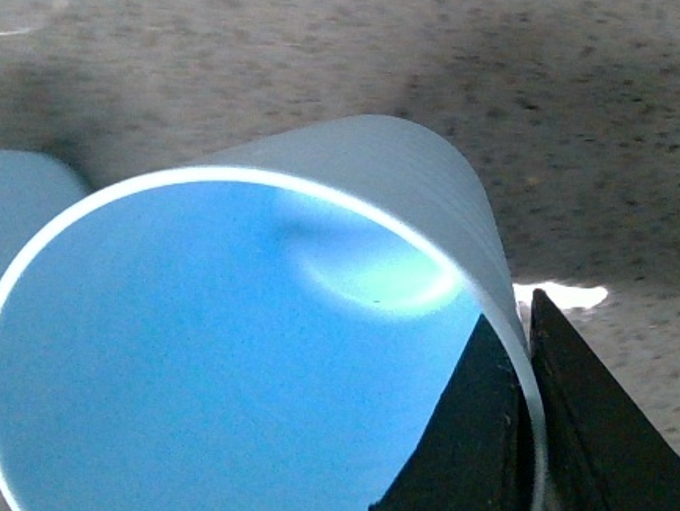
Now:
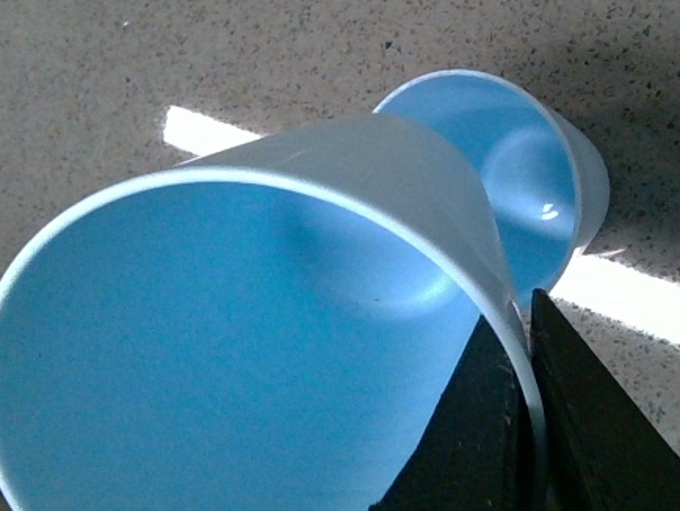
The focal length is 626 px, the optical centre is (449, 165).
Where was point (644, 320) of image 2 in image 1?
hidden
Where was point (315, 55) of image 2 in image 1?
out of view
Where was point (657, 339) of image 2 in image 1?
hidden
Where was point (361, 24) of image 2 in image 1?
out of view
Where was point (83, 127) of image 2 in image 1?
out of view
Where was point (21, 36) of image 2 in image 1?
out of view
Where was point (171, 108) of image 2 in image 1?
out of view
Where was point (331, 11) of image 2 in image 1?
out of view
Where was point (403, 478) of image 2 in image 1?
on the gripper
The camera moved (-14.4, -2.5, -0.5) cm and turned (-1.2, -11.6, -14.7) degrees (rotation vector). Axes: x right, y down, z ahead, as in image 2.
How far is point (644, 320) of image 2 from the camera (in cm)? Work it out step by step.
Match in image 1: hidden, so can't triangulate
Depth by eye ≈ 24.2 cm
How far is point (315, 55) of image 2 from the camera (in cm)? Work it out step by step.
Match in image 1: out of view, so can't triangulate
Depth by eye ≈ 31.3 cm
